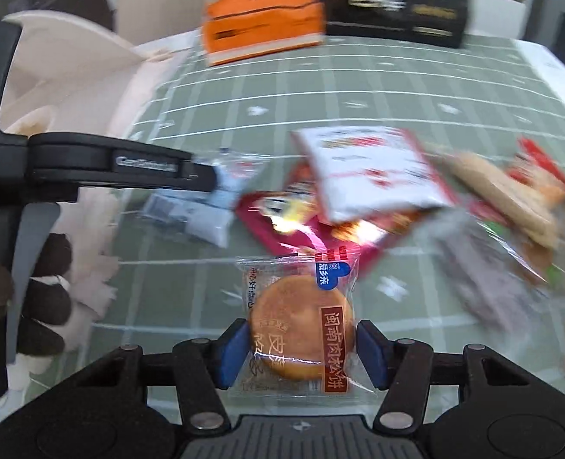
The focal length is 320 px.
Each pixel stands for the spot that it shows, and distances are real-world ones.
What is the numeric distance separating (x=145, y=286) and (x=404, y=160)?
0.672 ft

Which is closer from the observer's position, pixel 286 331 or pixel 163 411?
pixel 286 331

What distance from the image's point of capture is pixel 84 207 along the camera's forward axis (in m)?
0.261

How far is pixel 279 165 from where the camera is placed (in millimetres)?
259

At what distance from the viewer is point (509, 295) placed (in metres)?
0.174

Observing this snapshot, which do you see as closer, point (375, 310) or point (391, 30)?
point (375, 310)

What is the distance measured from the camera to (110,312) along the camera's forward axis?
0.662ft

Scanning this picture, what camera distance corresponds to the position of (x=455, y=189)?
8.97 inches

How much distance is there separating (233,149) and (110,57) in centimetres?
33.3

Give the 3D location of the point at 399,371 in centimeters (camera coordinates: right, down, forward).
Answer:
(3.0, 3.6, 7.2)

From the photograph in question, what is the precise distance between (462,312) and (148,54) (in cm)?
53.8

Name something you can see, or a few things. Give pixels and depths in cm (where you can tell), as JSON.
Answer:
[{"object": "clear wrapper", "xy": [298, 330]}, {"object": "white packet", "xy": [371, 171], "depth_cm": 20.7}]

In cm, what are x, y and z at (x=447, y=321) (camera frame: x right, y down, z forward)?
(10.1, 5.5, 17.2)

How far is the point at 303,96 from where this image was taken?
315mm

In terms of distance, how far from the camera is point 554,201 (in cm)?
19.5

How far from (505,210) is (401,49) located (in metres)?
0.293

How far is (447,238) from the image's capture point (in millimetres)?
204

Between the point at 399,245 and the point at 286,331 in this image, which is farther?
the point at 399,245
